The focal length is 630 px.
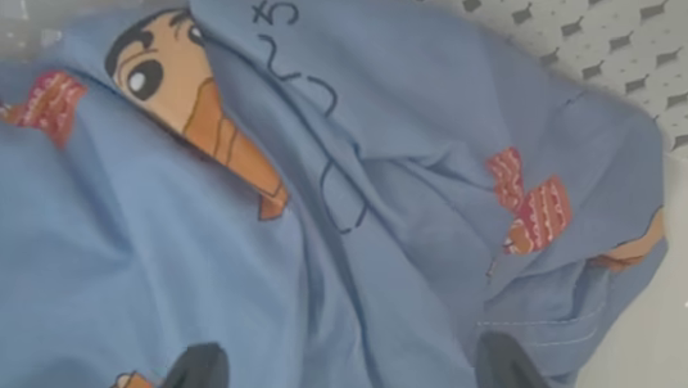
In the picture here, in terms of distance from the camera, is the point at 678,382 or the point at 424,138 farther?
the point at 678,382

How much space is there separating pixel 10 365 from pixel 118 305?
0.086 feet

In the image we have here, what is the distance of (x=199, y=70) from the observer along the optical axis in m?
0.119

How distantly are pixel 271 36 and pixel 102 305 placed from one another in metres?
0.063

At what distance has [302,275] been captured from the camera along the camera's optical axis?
118 millimetres

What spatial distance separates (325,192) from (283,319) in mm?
26

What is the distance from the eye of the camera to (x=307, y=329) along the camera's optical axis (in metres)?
0.120

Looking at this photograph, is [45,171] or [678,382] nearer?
[45,171]

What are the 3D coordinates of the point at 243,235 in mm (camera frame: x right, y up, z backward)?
(-19, -8, -115)

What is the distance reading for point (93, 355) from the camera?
0.430ft

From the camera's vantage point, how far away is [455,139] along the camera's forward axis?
0.130 meters

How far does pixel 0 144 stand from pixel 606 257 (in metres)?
0.136

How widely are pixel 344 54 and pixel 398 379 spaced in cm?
6.6

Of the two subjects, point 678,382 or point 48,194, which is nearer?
point 48,194

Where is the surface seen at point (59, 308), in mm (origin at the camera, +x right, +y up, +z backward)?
(-57, -23, -127)

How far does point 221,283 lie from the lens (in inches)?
4.63

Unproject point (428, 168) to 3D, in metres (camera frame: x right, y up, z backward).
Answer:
(0.017, 0.005, -0.130)

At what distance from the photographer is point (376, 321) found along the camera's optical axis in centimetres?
12.5

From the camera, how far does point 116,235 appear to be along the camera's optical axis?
0.407 feet

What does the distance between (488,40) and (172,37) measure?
2.58 inches

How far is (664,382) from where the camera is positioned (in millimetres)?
182
